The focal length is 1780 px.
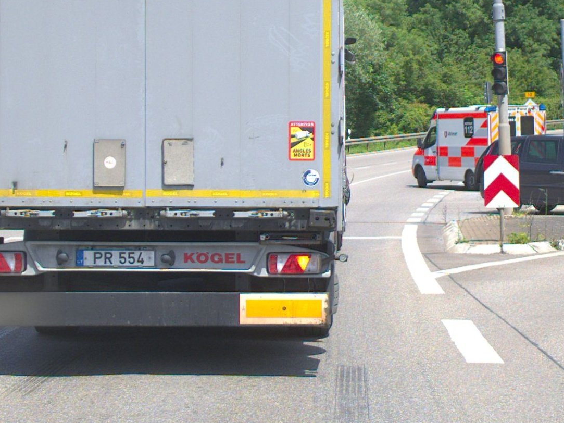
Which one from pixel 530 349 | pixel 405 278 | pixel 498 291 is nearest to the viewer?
pixel 530 349

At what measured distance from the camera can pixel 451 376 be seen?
11881 mm

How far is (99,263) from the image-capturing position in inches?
461

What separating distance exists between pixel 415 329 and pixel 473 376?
3.01 metres

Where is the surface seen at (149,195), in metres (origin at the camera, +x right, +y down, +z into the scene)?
(-0.85, -0.10, 11.42)

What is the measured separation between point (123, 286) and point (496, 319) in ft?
15.1

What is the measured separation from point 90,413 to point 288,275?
3593 millimetres

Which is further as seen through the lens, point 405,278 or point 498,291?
point 405,278

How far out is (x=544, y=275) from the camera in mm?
21275

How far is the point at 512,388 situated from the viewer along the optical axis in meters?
11.4

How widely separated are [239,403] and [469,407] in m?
1.42

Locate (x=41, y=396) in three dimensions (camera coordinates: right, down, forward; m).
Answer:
(-1.49, 1.14, 11.06)

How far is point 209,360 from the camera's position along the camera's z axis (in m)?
12.2

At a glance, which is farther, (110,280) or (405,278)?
(405,278)

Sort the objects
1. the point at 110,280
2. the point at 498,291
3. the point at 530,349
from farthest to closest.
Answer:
the point at 498,291
the point at 530,349
the point at 110,280

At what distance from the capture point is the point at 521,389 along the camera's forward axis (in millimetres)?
11342

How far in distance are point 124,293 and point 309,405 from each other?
2150 mm

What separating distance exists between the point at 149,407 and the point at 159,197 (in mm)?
1528

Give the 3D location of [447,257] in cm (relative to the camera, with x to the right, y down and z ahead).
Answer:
(226, 62, 2452)

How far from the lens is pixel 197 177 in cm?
1180

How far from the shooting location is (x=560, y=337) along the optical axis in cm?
1442

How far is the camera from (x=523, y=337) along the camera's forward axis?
47.0 feet

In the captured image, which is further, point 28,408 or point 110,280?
point 110,280
